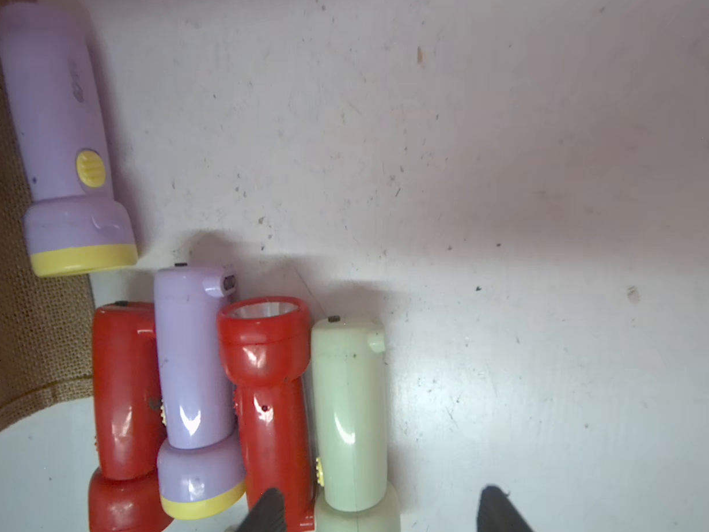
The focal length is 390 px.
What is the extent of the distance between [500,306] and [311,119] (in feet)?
0.437

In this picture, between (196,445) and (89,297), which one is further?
(89,297)

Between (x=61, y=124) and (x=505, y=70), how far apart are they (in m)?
0.214

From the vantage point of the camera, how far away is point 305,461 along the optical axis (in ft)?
0.657

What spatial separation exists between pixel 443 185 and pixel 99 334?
0.190 metres

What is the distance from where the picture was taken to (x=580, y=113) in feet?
0.591

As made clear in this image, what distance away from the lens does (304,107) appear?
207 mm

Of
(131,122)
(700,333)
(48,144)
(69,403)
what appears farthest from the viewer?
(69,403)

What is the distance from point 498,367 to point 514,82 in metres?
0.133

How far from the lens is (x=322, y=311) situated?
0.707 ft

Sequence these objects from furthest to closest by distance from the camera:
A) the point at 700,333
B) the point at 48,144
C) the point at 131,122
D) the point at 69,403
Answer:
the point at 69,403, the point at 131,122, the point at 48,144, the point at 700,333

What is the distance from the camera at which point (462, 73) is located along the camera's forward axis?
0.190 metres

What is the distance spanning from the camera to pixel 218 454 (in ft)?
0.660

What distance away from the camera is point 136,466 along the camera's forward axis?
0.697 feet

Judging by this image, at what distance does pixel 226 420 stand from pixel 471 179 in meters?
0.171

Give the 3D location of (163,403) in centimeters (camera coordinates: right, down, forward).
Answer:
(-9.8, 6.7, 20.6)

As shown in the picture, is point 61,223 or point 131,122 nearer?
point 61,223

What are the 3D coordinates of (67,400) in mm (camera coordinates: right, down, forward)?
(-173, 77, 245)

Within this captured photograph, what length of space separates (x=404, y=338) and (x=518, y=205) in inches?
3.42

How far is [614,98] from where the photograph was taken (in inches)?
6.96

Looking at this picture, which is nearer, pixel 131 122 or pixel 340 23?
pixel 340 23

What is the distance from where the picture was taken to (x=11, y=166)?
0.232 metres

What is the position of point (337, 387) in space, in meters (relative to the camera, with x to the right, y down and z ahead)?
(-0.007, 0.054, 0.184)
